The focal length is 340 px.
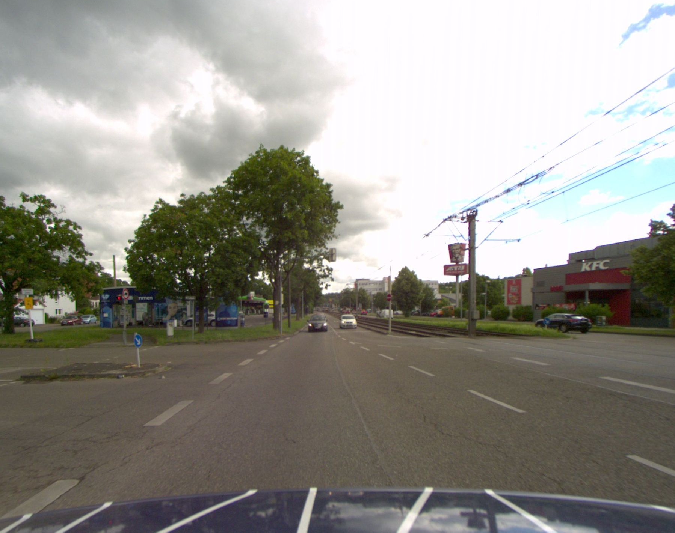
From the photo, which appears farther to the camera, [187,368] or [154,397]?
[187,368]

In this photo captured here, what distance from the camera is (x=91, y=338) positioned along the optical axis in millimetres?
19653

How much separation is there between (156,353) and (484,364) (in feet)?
45.5

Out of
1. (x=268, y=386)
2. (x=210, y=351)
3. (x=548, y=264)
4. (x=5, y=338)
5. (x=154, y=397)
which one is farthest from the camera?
(x=548, y=264)

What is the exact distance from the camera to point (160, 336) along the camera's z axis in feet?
73.9

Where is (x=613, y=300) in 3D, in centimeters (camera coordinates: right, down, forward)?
(3180, 426, 4201)

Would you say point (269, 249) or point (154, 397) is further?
point (269, 249)

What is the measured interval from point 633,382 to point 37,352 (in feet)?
74.4

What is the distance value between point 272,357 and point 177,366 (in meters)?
3.51

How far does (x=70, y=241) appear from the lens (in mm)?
24648

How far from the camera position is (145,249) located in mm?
19950

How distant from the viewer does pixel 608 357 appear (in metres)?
11.5

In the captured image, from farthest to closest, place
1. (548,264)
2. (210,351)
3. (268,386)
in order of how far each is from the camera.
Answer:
1. (548,264)
2. (210,351)
3. (268,386)

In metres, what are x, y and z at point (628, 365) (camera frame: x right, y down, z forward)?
(8.07, 2.83, 9.87)

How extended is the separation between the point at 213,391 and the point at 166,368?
196 inches

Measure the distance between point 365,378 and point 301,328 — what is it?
27611 mm

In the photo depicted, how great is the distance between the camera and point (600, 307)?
3601cm

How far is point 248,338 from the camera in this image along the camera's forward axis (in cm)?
2159

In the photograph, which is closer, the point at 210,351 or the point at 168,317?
the point at 210,351

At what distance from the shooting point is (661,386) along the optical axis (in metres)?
7.19

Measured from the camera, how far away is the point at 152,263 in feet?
68.3

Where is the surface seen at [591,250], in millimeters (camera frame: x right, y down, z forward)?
(32428, -1730, 47569)

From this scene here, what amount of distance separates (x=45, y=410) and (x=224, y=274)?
13906 mm
